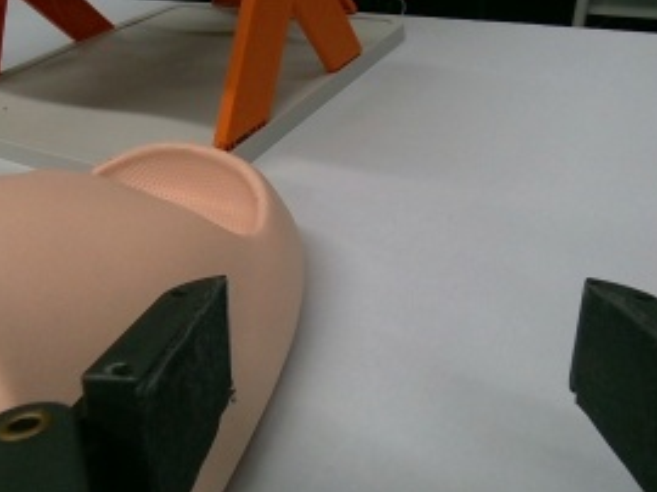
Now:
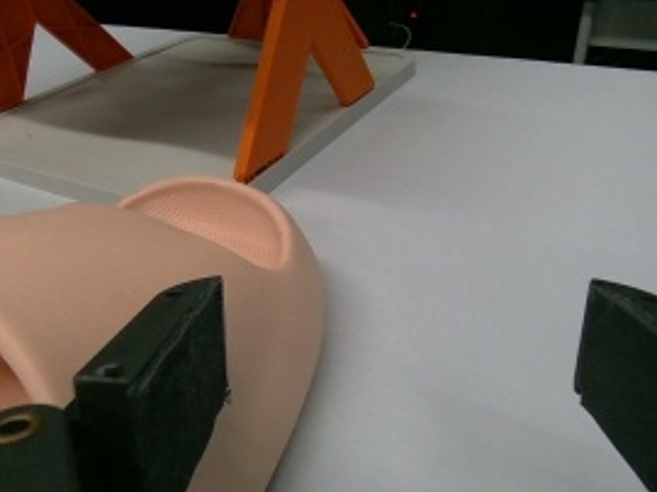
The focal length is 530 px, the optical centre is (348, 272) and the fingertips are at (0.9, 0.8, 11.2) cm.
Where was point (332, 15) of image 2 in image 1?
out of view
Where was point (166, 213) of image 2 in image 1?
[141, 181]
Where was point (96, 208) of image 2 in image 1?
[62, 174]
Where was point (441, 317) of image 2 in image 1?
[426, 285]
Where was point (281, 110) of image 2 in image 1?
[261, 77]
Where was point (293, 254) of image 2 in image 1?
[271, 222]
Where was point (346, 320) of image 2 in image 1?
[328, 289]
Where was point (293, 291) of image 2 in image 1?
[271, 259]
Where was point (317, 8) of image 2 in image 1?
out of view
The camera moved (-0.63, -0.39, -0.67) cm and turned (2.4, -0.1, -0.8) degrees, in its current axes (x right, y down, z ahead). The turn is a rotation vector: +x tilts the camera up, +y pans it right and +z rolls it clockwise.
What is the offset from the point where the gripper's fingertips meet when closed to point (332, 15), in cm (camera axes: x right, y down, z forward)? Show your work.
In image 1: out of view, so can't triangulate
Depth ≈ 29.1 cm
Right of the camera = (x - centre x) · depth / focal length = (332 - 348) · 29.1 / 530 = -0.9 cm
Down from the camera = (y - centre y) · depth / focal length = (15 - 272) · 29.1 / 530 = -14.1 cm
Offset = (right, down, depth) - fingertips = (-0.9, -14.1, 29.1) - (0.9, 0.8, 11.2) = (-1.8, -14.9, 17.9) cm
Between the fingers? no
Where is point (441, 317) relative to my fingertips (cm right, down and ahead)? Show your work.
In image 1: (426, 285)
Lens distortion: small
With the camera's turn undone = (426, 285) rotated by (-2.4, 0.1, 0.8) degrees = (427, 308)
Parallax in x = 427 - 441 = -14 px
Pixels from centre = 427 - 348 = 79 px
Depth = (focal length · move right - pixels from centre · move ahead) / parallax = (530 · (-0.63) - 79 · (-0.67)) / (-14) = (-333.9 - (-52.93)) / (-14) = -280.97 / (-14) = 20.1 cm
Right of the camera = (x - centre x) · depth / focal length = (441 - 348) · 20.1 / 530 = 3.5 cm
Down from the camera = (y - centre y) · depth / focal length = (317 - 272) · 20.1 / 530 = 1.7 cm
Offset = (right, down, depth) - fingertips = (3.5, 1.7, 20.1) - (0.9, 0.8, 11.2) = (2.6, 0.9, 8.9) cm
Between the fingers? no
